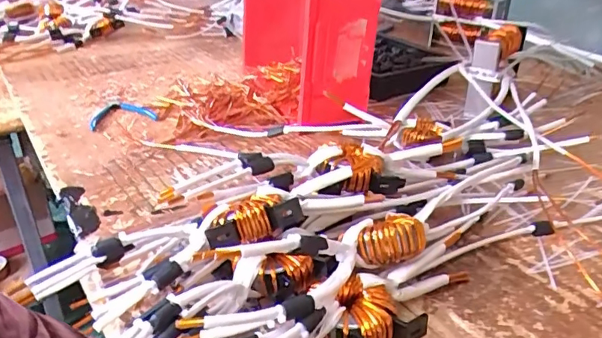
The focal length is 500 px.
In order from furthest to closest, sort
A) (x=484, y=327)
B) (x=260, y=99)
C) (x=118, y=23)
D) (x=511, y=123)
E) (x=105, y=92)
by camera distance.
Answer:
(x=118, y=23) > (x=105, y=92) > (x=260, y=99) > (x=511, y=123) > (x=484, y=327)

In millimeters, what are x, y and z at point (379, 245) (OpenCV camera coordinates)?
(80, 79, 514)

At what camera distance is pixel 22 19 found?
140.6cm

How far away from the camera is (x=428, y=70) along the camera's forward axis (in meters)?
1.02

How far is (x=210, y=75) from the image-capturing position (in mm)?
1143

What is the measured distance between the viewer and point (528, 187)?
725 millimetres

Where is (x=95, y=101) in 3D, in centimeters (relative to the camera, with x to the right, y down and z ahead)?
(-42.1, -13.9, 102.6)

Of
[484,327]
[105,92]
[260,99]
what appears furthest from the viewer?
[105,92]

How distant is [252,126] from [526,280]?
50.1 cm

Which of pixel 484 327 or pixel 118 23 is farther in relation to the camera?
pixel 118 23

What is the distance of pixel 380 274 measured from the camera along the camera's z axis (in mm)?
522

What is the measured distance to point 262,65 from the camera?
1112mm

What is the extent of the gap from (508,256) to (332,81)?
1.347 ft

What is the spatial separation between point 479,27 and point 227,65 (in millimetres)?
666

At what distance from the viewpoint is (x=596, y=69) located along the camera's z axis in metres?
1.17

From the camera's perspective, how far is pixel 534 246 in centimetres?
62.8

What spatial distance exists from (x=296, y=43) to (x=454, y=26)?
1.574 feet

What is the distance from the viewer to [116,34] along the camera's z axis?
1.39 m

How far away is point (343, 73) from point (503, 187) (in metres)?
0.35

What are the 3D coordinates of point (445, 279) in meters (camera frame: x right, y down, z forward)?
(0.160, 0.123, 0.558)

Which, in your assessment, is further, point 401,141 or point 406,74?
point 406,74

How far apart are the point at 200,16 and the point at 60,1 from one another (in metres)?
0.39

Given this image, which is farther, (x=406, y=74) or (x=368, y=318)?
(x=406, y=74)
